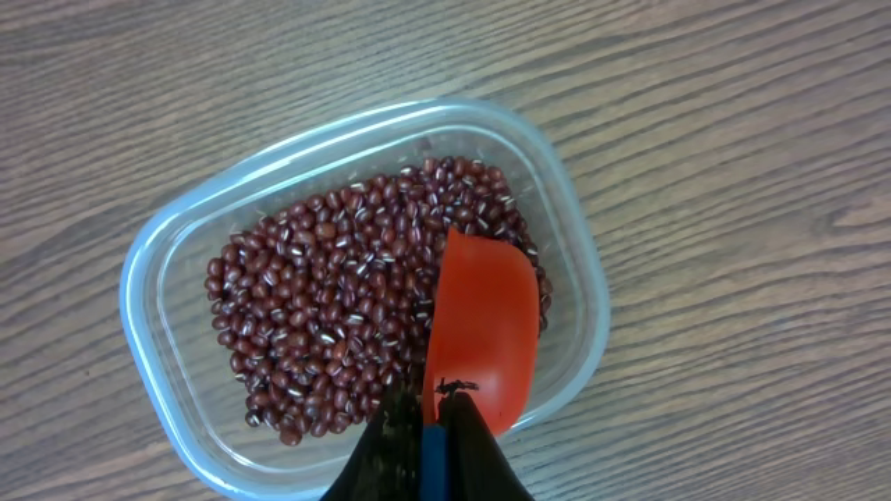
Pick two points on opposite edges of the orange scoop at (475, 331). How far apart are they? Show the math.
Physical span ≈ 3.0 cm
Edge pixels: (433, 325), (536, 341)
Span in the image = √((536 - 433)² + (341 - 325)²) = 104 px
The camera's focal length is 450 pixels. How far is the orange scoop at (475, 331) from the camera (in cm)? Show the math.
Depth = focal length × physical span / span in the image = 450 × 3.0 / 104 = 13.0 cm
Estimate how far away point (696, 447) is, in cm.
22.8
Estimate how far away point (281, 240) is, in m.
0.174
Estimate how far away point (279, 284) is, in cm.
17.5
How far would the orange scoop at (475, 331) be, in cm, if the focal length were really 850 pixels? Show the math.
Depth = focal length × physical span / span in the image = 850 × 3.0 / 104 = 24.5 cm
